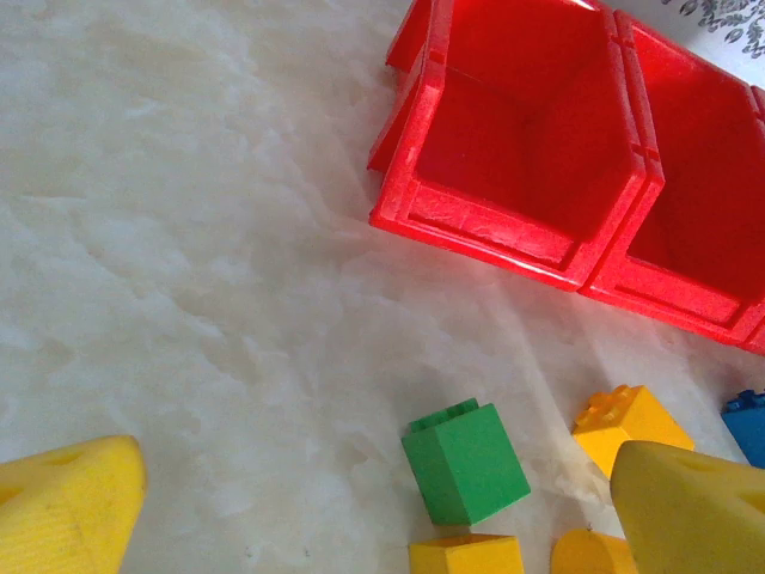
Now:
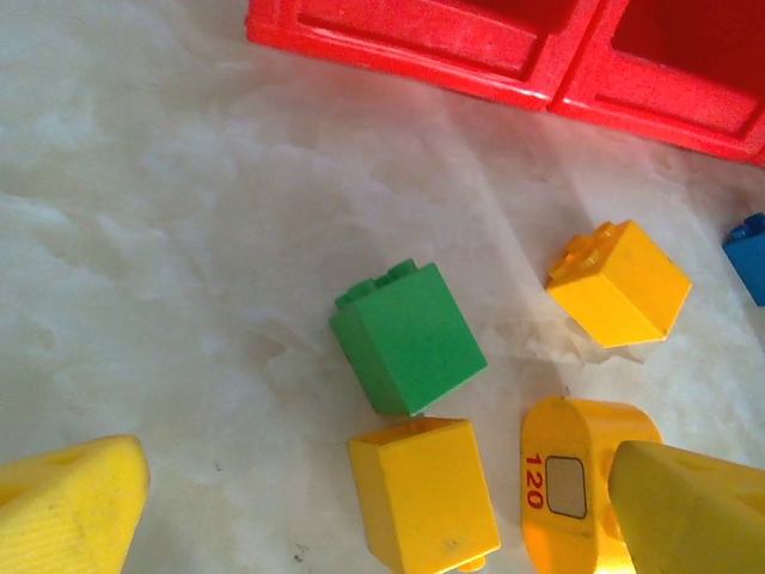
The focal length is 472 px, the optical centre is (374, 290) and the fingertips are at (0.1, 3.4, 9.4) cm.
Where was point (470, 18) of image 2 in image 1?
[527, 226]
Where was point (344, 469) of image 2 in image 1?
[403, 571]
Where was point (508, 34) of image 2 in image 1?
[553, 238]
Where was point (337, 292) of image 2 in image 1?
[411, 417]
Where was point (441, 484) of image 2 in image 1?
out of view
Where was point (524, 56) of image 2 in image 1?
[563, 254]
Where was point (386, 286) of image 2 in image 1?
[457, 417]
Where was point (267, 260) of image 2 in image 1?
[359, 384]
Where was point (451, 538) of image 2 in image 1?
out of view
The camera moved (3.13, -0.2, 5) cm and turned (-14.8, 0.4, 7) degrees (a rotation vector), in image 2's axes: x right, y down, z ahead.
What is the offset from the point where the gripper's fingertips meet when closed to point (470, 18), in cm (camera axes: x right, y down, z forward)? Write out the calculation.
Match in image 1: (527, 226)
Lens distortion: small
Without the rotation = (527, 226) rotated by (14.8, -0.4, -7) degrees = (518, 75)
Disparity in y = 75 - 18 = 57 px
Pixels from centre = 75 - 290 = -215 px
Depth = (focal length × move down - pixels from centre × move ahead) / disparity = (472 × (-0.2) - (-215) × 5) / 57 = (-94.4 - (-1075)) / 57 = 980.6 / 57 = 17.2 cm
Right of the camera ≈ 3.6 cm
Down from the camera ≈ -10.0 cm
Offset = (right, down, depth) - fingertips = (3.6, -10.0, 17.2) - (0.1, 3.4, 9.4) = (3.5, -13.4, 7.8) cm
Between the fingers? no
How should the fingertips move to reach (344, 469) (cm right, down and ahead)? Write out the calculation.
Match in image 1: (403, 571)
Lens distortion: small
Without the rotation = (403, 571) rotated by (14.8, -0.4, -7) degrees = (420, 421)
Disparity in x = 420 - 344 = 76 px
Pixels from centre = 420 - 374 = 46 px
Depth = (focal length × move right - pixels from centre × move ahead) / disparity = (472 × 3.13 - 46 × 5) / 76 = (1477.36 - 230) / 76 = 1247.36 / 76 = 16.4 cm
Right of the camera = (x - centre x) × depth / focal length = (344 - 374) × 16.4 / 472 = -1.0 cm
Down from the camera = (y - centre y) × depth / focal length = (469 - 290) × 16.4 / 472 = 6.2 cm
Offset = (right, down, depth) - fingertips = (-1.0, 6.2, 16.4) - (0.1, 3.4, 9.4) = (-1.1, 2.8, 7.0) cm
Between the fingers? no
